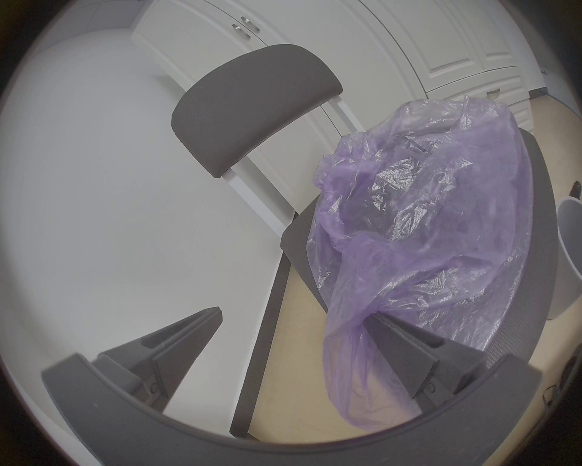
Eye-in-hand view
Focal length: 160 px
[request] Estimate the distance that separates pixel (261, 369) and pixel (201, 141). Measure in mm.
[reply] 826
[request] Estimate how far from the lens pixel (151, 205) is. Measure in mm.
[reply] 462
[request] What is the depth value of pixel (261, 369) in mm?
[reply] 549
